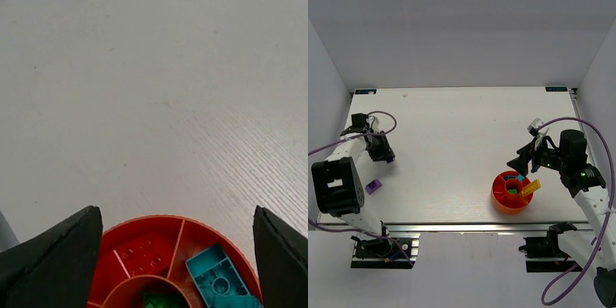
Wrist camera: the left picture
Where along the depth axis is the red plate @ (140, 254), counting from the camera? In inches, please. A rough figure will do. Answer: 11 in
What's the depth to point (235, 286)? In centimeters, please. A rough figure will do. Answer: 27 cm
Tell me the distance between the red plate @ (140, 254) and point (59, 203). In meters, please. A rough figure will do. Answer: 0.14 m
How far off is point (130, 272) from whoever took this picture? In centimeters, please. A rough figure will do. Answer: 29 cm
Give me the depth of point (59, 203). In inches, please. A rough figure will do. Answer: 16 in
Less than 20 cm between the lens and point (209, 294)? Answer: No
